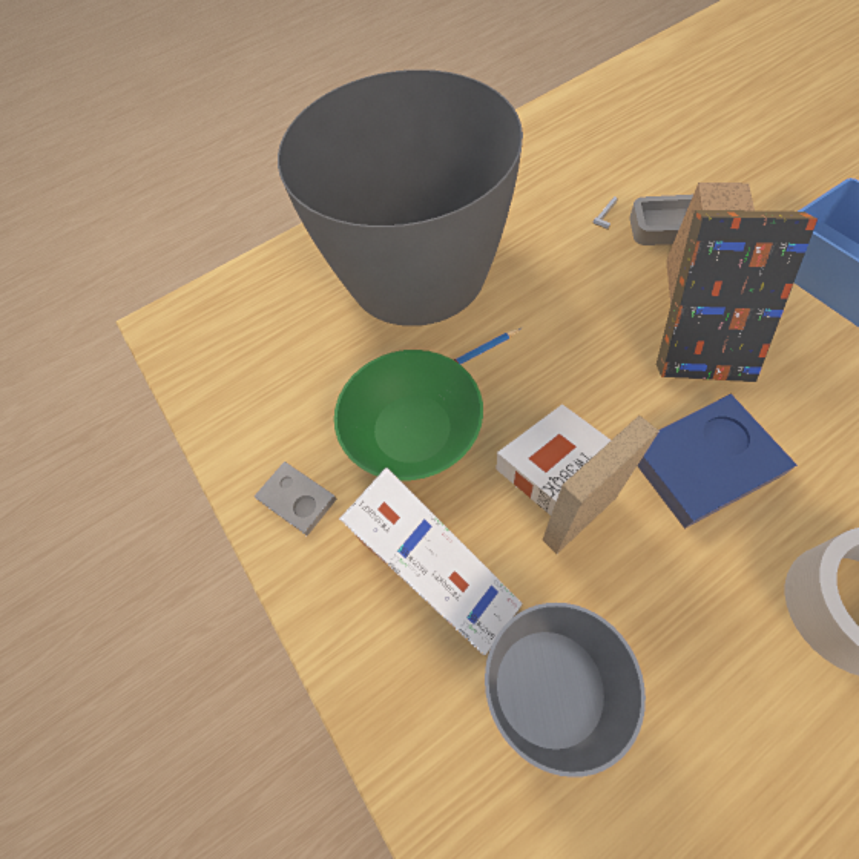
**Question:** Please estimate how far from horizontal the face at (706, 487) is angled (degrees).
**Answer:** 0 degrees.

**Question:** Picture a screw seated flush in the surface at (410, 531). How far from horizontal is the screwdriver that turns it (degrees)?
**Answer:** 55 degrees.

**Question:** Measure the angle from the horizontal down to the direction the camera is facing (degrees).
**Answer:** 62 degrees.

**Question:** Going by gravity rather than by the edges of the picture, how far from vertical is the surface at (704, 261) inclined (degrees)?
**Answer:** 28 degrees.

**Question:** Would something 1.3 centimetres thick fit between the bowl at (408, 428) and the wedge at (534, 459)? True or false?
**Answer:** True.

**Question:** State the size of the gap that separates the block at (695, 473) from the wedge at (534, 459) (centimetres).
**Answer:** 0.9 centimetres.

